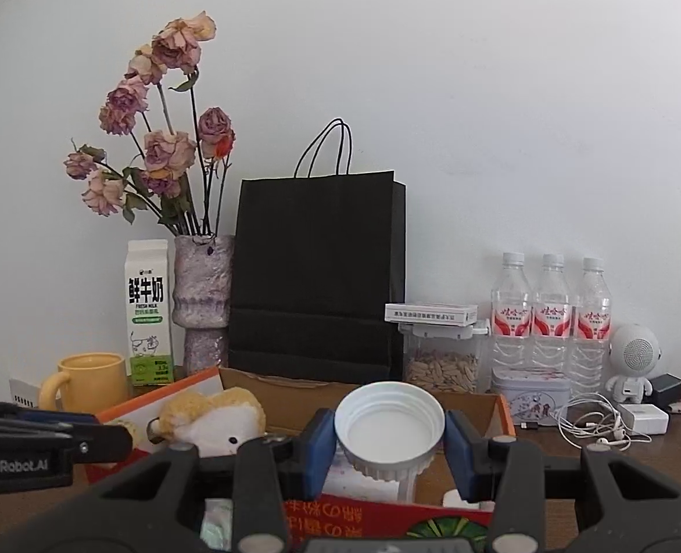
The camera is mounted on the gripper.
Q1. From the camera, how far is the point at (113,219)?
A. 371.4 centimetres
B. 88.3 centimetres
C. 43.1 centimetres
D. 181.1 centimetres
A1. B

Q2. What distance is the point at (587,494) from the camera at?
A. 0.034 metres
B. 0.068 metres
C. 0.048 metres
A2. B

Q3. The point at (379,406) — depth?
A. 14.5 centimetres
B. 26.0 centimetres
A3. A

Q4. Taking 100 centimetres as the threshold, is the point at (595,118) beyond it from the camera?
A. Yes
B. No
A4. B

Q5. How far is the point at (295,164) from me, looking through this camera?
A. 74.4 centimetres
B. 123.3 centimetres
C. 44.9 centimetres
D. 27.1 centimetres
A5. A

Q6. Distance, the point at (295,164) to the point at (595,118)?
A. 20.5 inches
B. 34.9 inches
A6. A

